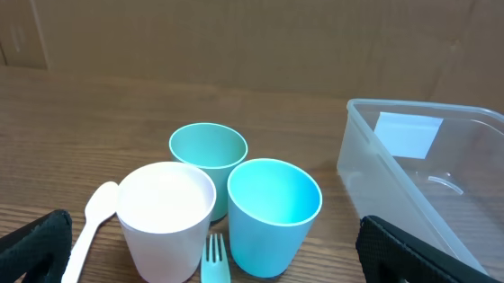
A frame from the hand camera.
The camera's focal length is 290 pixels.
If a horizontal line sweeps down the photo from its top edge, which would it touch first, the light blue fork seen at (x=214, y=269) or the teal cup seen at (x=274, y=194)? The teal cup.
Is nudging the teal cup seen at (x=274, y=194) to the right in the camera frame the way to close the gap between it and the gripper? No.
